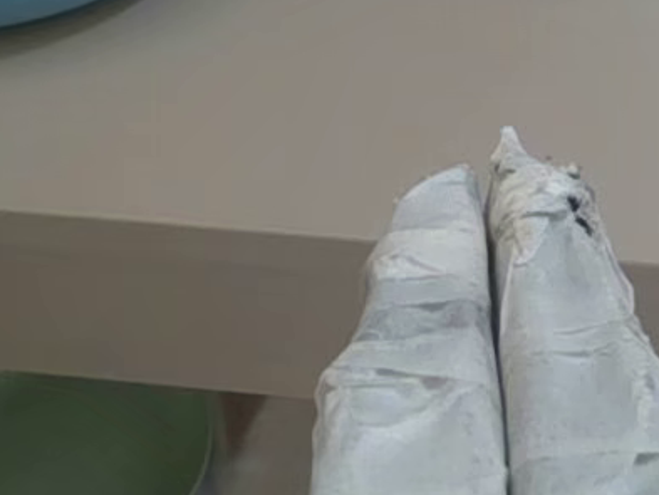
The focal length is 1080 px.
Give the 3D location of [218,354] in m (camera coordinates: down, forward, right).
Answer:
(0.034, 0.339, -0.034)

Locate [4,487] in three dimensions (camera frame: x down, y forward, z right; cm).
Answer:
(15.7, 71.8, -21.2)

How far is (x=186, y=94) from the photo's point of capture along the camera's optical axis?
0.320 metres

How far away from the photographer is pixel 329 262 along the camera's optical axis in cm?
28.6

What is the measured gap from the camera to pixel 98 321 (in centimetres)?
33.0

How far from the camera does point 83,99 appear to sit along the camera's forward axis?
319 millimetres

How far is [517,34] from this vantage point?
33.5 cm

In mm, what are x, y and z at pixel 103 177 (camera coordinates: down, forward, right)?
(-19, 297, -61)

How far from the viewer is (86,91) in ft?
1.053

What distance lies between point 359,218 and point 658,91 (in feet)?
0.338

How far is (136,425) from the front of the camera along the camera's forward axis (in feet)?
2.452

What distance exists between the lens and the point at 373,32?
0.338 meters

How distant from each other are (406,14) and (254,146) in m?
0.076

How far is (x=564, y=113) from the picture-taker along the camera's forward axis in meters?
0.310
